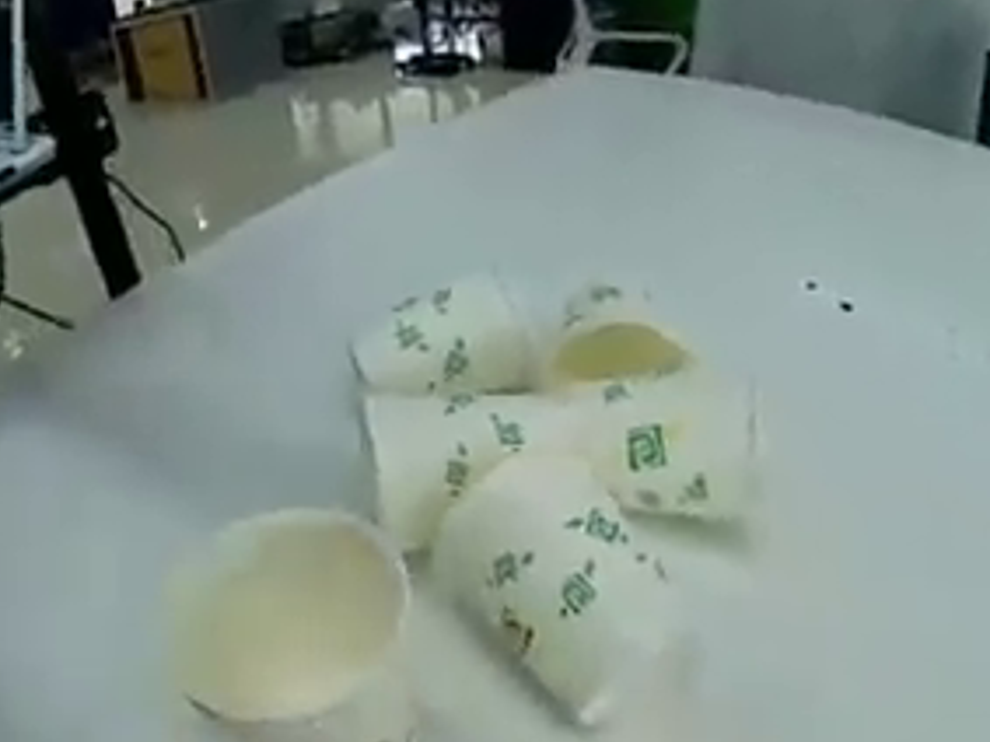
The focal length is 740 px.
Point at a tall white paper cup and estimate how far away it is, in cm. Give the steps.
Location: (669, 439)
Endpoints: (585, 446), (757, 446)
Span in the image = 757 - 585 = 172 px
True span ~ 7.1 cm
Depth = focal length * true span / span in the image = 740 * 7.1 / 172 = 30.5 cm
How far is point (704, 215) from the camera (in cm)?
57.8
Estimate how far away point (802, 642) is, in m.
0.266
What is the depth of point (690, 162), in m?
0.678
